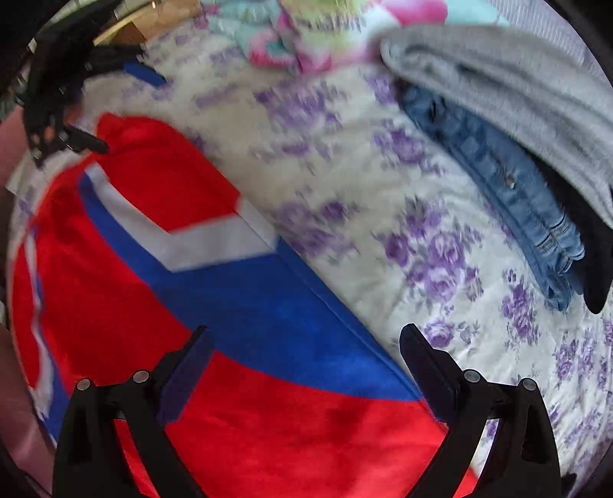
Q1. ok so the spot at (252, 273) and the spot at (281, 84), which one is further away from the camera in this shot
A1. the spot at (281, 84)

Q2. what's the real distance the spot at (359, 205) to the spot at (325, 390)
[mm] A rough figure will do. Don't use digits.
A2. one hundred ten millimetres

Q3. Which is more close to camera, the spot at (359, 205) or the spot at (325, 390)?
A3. the spot at (325, 390)

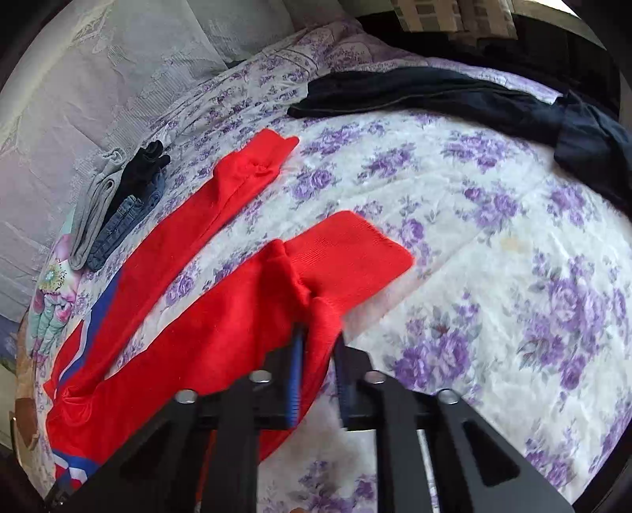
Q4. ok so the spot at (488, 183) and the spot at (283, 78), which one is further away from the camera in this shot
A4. the spot at (283, 78)

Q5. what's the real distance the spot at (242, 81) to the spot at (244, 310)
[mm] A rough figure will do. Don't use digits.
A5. six hundred twelve millimetres

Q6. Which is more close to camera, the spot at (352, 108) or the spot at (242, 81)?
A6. the spot at (352, 108)

